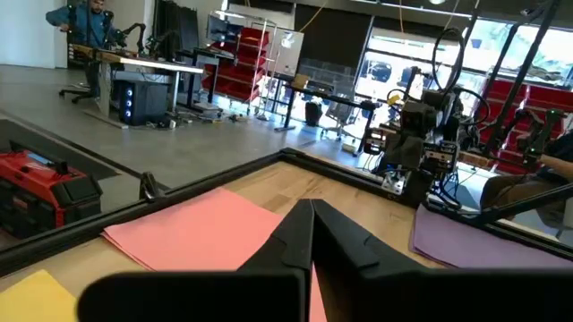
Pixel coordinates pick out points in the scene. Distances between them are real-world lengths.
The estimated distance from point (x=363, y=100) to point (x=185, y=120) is 2.26 m.
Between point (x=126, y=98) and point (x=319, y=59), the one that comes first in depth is point (x=126, y=98).
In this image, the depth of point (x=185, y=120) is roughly 3.69 m.
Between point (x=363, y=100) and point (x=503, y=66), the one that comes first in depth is point (x=503, y=66).
